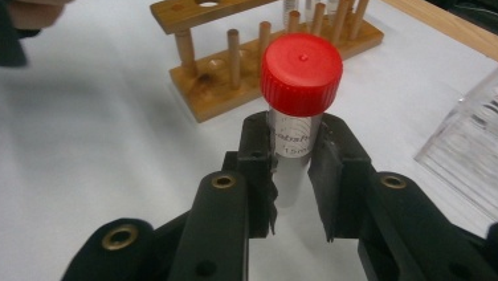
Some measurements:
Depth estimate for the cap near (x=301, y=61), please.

6.1 cm.

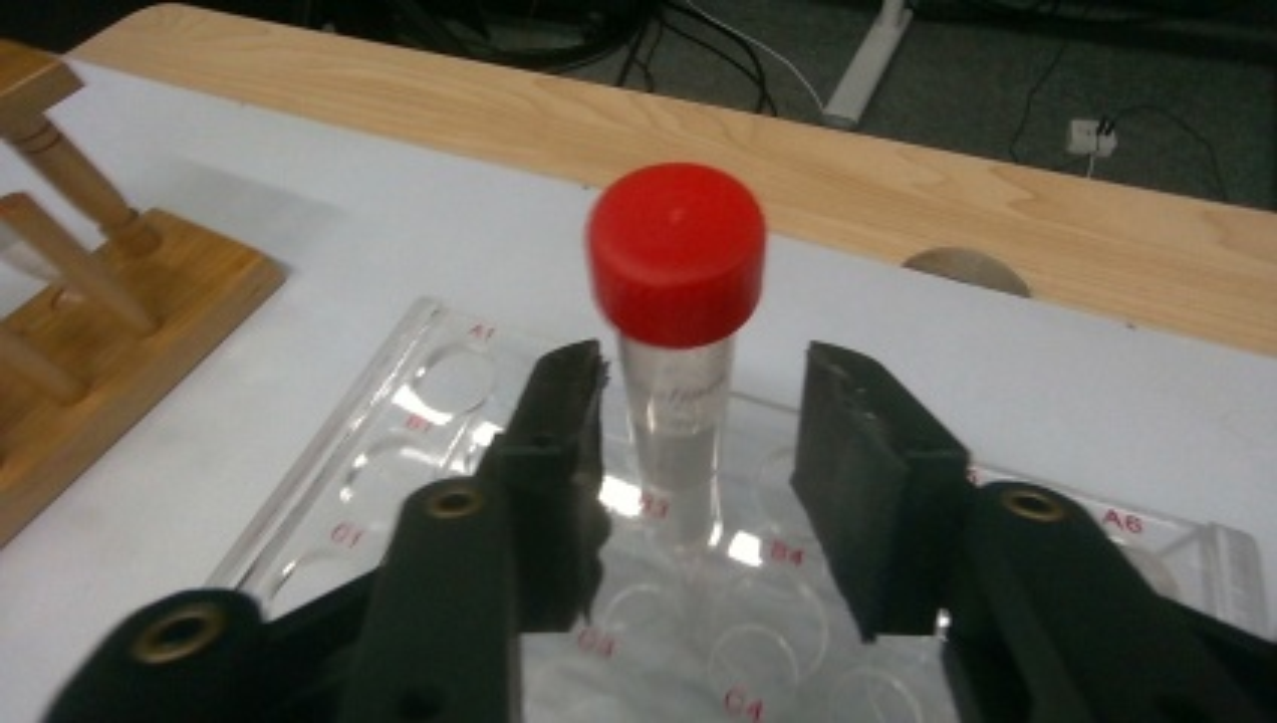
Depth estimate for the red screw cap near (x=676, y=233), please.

7.2 cm.

